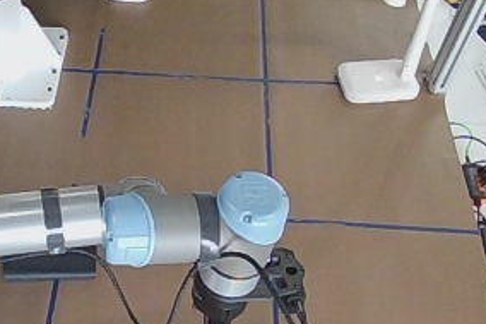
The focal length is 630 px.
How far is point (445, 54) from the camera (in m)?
1.369
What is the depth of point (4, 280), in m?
1.156
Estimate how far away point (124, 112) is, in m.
1.404
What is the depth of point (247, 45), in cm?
154.2
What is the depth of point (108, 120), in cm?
139.1
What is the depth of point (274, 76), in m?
1.468
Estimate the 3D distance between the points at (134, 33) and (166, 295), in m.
0.746
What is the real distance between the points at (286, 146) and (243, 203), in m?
0.746
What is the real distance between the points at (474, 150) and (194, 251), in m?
1.082
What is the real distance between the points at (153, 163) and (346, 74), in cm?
51.3
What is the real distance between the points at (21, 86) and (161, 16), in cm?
42.6
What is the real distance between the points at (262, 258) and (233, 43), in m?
0.982
